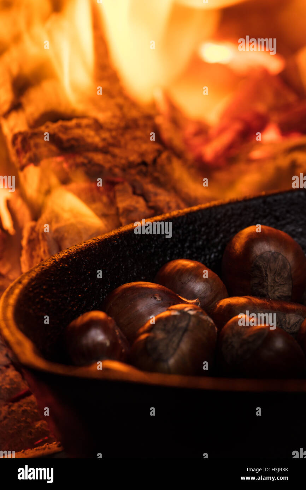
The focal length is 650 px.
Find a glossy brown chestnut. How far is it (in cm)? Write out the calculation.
Position in the image: (139, 305)
Endpoints: (107, 314), (197, 299)
Span in pixels = √((197 − 107)² + (314 − 299)²) = 91 px
True span ≈ 3.1 cm
Depth = focal length × true span ÷ span in pixels = 650 × 3.1 ÷ 91 = 22.1 cm
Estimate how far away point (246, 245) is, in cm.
26.1
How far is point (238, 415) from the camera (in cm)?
17.4
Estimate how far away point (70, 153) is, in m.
0.327
